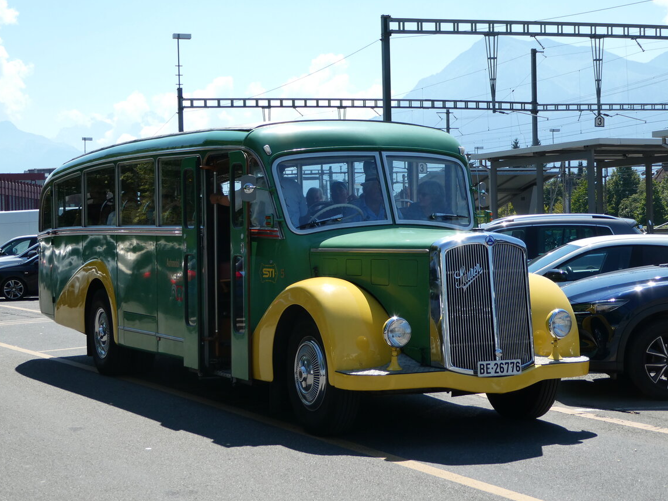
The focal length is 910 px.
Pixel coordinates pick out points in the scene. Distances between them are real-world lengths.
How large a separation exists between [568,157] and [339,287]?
2622cm

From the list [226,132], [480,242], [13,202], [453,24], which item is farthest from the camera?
[13,202]

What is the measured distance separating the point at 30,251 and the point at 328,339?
67.2ft

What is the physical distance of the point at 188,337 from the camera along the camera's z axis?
9119 mm

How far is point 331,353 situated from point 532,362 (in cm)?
162

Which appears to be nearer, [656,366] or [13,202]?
[656,366]

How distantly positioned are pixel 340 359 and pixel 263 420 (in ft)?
5.15

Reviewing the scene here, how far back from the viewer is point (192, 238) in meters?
9.04

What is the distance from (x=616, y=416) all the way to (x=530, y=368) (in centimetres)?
159

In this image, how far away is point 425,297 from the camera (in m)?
6.96

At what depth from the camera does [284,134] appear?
820cm

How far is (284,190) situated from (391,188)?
0.96 metres

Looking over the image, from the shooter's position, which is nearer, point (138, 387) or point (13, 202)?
point (138, 387)

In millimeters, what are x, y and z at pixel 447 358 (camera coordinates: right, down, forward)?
(855, 811, 6821)

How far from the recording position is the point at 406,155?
840 centimetres

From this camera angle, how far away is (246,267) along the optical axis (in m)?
8.24

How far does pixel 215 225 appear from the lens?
893 cm

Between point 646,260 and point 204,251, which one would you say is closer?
point 204,251

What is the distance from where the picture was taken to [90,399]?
9.34 meters

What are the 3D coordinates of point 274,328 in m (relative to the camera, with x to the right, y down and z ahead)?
(-0.51, 0.66, 7.65)

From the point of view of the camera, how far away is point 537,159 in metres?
32.4

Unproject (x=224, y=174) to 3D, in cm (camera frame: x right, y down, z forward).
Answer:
(-109, -75, 898)

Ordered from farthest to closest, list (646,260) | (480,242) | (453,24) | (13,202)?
(13,202) > (453,24) > (646,260) > (480,242)
